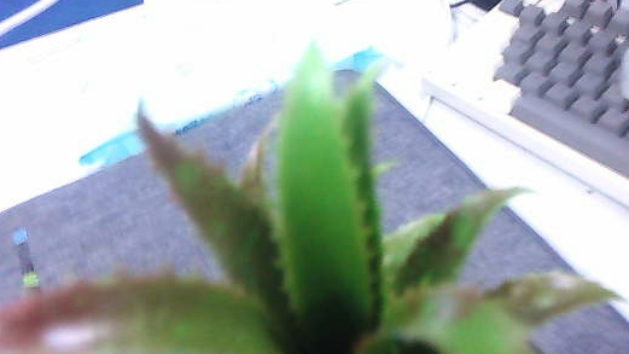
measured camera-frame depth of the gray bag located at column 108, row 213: 31.9cm
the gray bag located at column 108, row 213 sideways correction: 13.7cm to the left
